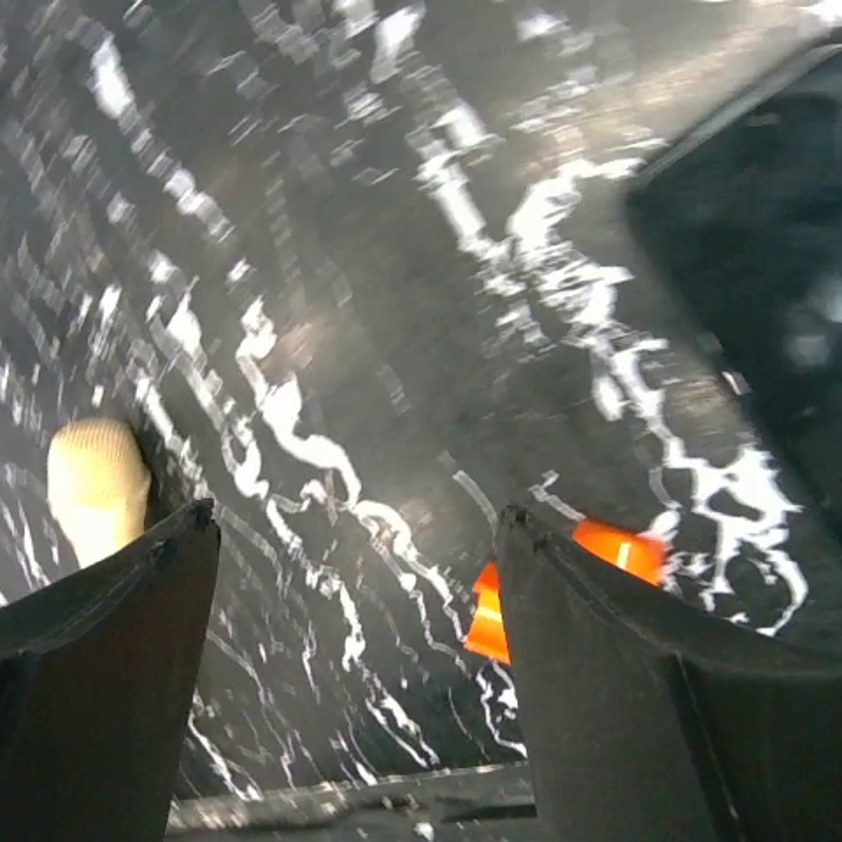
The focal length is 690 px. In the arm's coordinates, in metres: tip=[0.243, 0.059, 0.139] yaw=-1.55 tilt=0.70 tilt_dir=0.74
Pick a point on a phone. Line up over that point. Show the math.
Phone: pixel (776, 218)
Spot straight below the gripper: (524, 376)
Offset right in the picture ≈ 0.070 m
Offset up in the picture ≈ 0.059 m
Picture right, in the arm's axes = (cos(yaw), sin(yaw)) = (cos(-1.55), sin(-1.55)) = (0.021, -1.000)
Picture up, in the arm's axes = (-sin(yaw), cos(yaw)) = (1.000, 0.021)
Move = offset right × picture right + offset up × picture up = 0.070 × (0.021, -1.000) + 0.059 × (1.000, 0.021) = (0.060, -0.069) m
Goal = tip + move = (0.243, 0.059) + (0.060, -0.069) = (0.303, -0.010) m
Distance to move = √(0.060² + (-0.069)²) = 0.091 m
Lined up already (within 0.02 m)? 0.091 ≥ 0.02, so no
